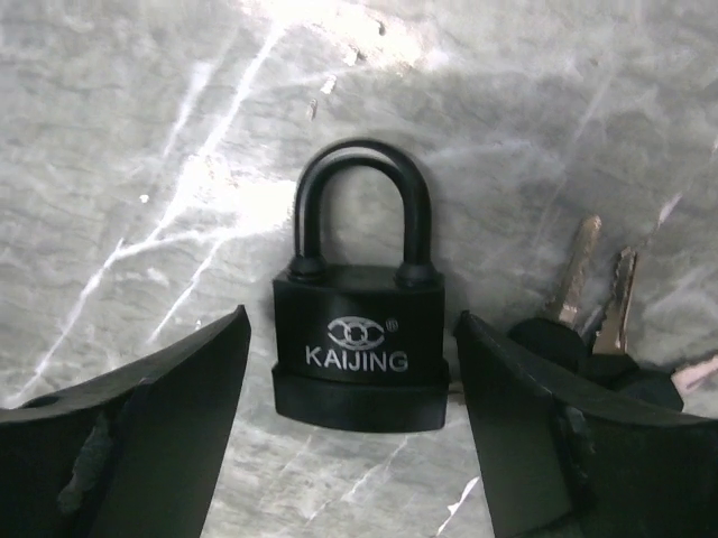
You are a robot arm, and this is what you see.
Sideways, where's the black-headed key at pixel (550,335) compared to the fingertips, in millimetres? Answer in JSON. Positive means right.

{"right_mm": 64}

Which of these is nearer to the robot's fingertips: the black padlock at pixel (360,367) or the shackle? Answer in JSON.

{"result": "black padlock"}

